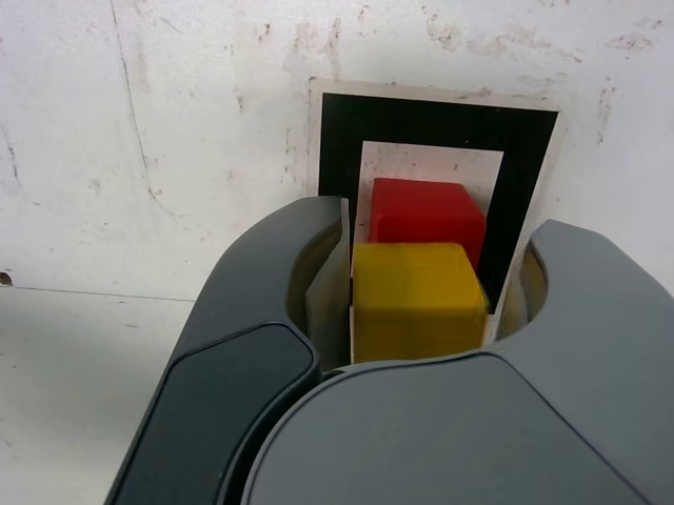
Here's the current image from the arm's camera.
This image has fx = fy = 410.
**Let me know the depth of the surface at (206,136).**
177 mm

**The red cube at (427,209) is how far from the camera?**
154 mm

**What is the distance between the camera and the surface at (612,105)?**
166 mm

**The surface at (113,207): less than 300 mm from camera? (Y/N)**
Y

**How far off is the surface at (351,165) from whoever took this picture?**
182 mm

**Work out how far the surface at (391,58) is from the camera's viewpoint.**
159 mm

**Estimate the distance between the camera and the surface at (262,16).**
153 mm

**Find out if the surface at (275,68) is farther than 400 mm from the camera
(Y/N)**
N

